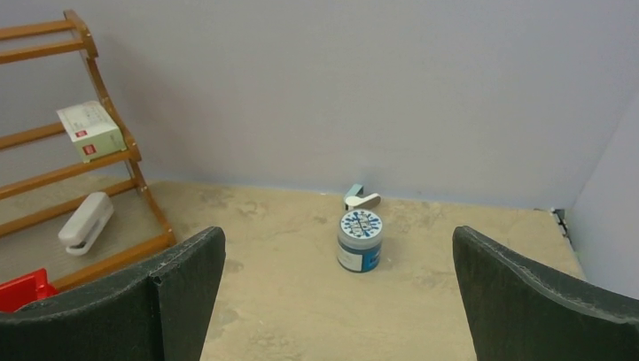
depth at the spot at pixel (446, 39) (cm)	51.9
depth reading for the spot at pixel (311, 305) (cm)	51.5
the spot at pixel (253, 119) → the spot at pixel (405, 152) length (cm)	25.7
